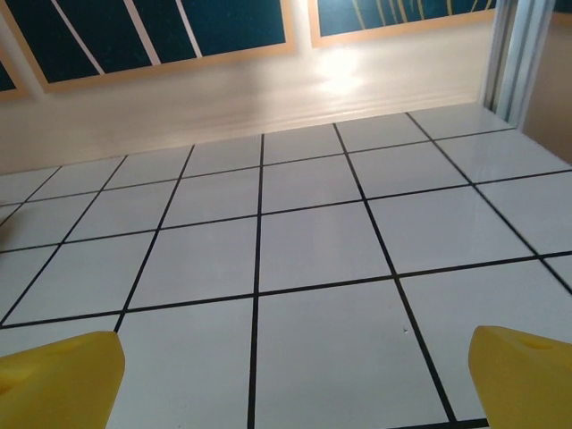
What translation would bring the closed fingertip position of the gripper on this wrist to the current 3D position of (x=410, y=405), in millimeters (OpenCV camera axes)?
(62, 61, 85)

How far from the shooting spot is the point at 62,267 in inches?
12.39

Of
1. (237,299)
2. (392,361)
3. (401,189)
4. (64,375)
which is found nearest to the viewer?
(64,375)

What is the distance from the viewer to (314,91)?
466 mm

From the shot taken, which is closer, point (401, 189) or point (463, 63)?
point (401, 189)

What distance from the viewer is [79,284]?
29.3 cm

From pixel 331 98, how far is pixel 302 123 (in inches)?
2.00

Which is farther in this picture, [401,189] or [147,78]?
[147,78]

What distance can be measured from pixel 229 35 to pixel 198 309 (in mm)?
334

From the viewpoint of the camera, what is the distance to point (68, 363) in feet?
0.242

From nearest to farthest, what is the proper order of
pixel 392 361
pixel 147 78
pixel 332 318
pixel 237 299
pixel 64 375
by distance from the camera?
pixel 64 375, pixel 392 361, pixel 332 318, pixel 237 299, pixel 147 78

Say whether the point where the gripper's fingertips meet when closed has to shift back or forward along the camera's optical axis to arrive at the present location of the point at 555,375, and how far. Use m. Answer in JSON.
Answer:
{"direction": "back", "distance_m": 0.028}

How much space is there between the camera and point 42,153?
1.646ft

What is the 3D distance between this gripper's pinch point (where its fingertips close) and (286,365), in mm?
125

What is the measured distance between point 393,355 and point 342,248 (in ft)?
0.324

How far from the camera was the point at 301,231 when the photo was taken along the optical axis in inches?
12.03

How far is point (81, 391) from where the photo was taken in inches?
3.05

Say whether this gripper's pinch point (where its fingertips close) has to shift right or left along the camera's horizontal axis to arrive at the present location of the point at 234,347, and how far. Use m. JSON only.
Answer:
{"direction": "left", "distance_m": 0.034}

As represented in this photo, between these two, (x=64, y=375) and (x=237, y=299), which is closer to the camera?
(x=64, y=375)

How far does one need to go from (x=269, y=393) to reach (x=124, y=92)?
1.386 ft

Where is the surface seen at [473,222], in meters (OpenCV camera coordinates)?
(0.151, 0.004, 0.283)

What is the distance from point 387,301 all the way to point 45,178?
1.601 feet

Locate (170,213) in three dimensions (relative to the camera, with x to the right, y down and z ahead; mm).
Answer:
(-119, -5, 362)

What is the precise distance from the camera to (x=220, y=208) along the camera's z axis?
0.356m

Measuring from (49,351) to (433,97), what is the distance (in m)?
0.508

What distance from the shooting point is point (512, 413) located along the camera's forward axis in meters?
0.076

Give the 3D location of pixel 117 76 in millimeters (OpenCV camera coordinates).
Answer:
(-214, -181, 446)
